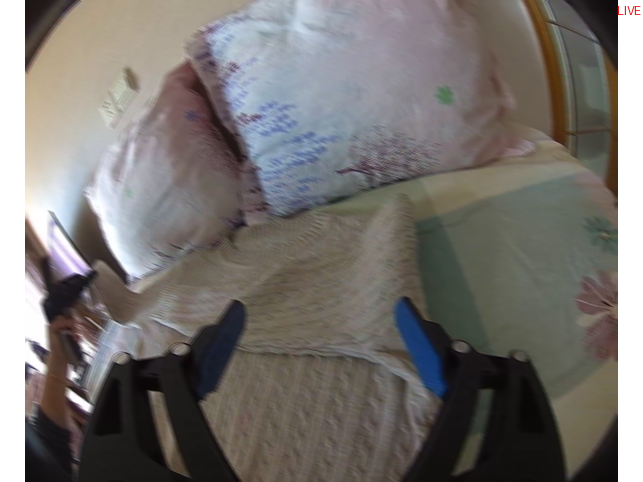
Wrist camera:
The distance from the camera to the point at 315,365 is 17.2 centimetres.
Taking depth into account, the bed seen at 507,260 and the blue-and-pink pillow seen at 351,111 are 22.9 centimetres apart.
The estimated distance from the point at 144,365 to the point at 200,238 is 35.0 centimetres.
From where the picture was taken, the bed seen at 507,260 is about 14.9 centimetres away.
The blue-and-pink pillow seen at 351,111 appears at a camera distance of 23.6 centimetres.
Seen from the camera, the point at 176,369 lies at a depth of 5.7 centimetres.
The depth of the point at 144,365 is 5.9 centimetres.
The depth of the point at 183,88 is 26.2 centimetres.
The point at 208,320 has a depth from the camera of 23.9 centimetres.
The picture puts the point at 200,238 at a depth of 37.3 centimetres.
